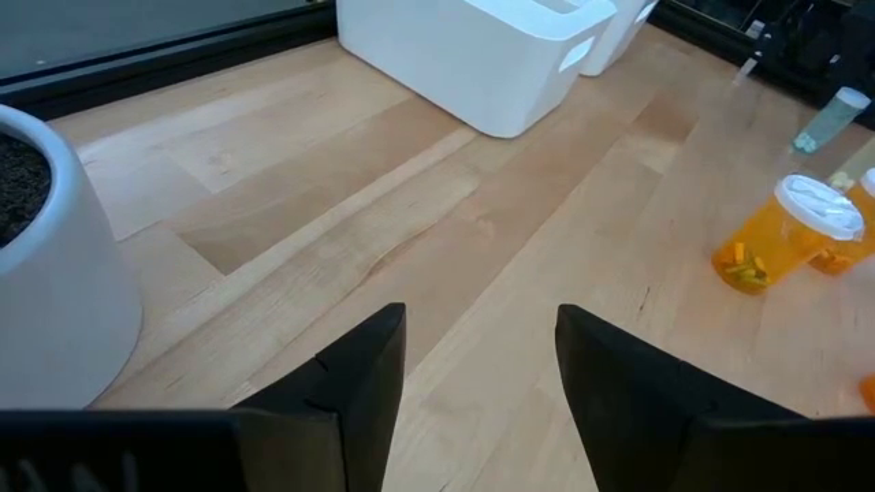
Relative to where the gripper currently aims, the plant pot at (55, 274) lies one hundred sixteen millimetres left and eight millimetres up.
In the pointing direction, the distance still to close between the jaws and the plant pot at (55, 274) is fourteen millimetres.
